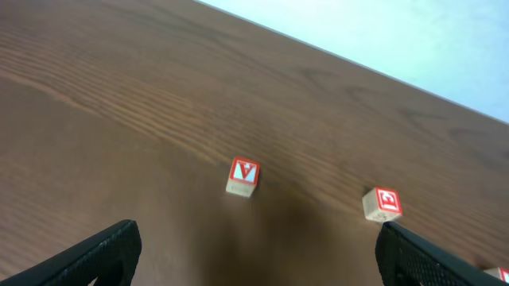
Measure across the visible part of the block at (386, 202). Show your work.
True span: about 4.1 cm
Edges: (364, 207), (399, 200)
Apparent span = sqrt((399 - 364)^2 + (207 - 200)^2) = 36 px
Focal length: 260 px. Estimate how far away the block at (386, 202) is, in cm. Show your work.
Depth = focal length * true span / apparent span = 260 * 4.1 / 36 = 29.6 cm
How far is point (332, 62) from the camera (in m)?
0.51
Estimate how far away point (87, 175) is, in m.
0.27
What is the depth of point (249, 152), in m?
0.34
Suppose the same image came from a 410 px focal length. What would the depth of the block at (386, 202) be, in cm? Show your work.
Depth = focal length * true span / apparent span = 410 * 4.1 / 36 = 46.7 cm
